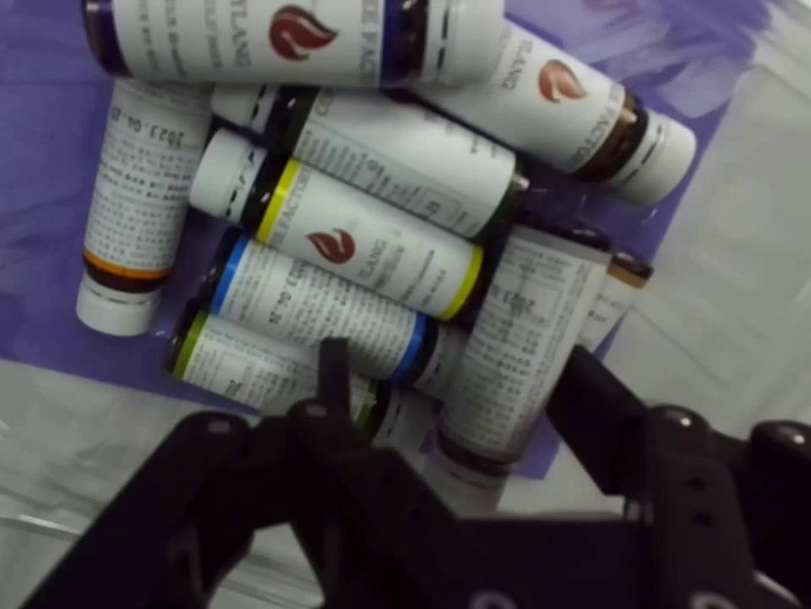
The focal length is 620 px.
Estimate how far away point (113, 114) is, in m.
0.148
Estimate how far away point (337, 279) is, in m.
0.167
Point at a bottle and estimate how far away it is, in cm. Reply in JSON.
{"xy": [159, 112], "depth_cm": 14.4}
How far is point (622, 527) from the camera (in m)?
0.095
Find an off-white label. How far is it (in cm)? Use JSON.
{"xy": [550, 276], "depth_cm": 14.2}
